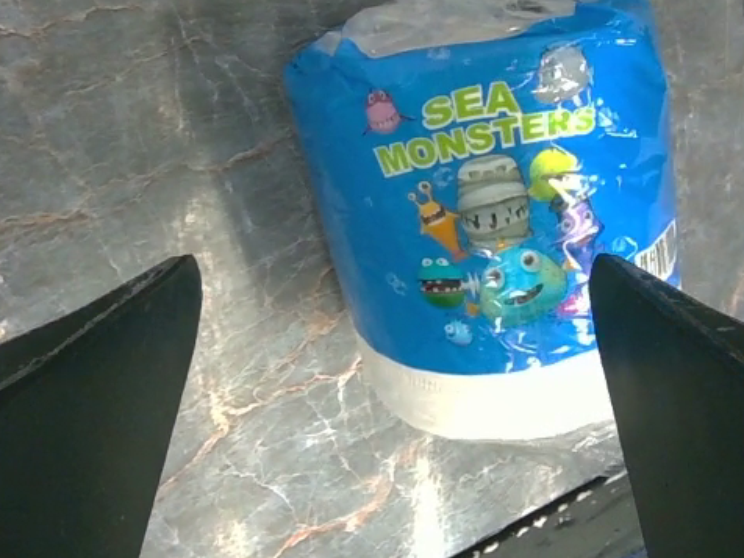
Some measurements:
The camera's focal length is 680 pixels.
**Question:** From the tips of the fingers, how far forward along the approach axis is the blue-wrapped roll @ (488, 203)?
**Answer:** 2.1cm.

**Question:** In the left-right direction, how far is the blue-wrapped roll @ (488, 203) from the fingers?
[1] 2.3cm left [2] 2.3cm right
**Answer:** 2

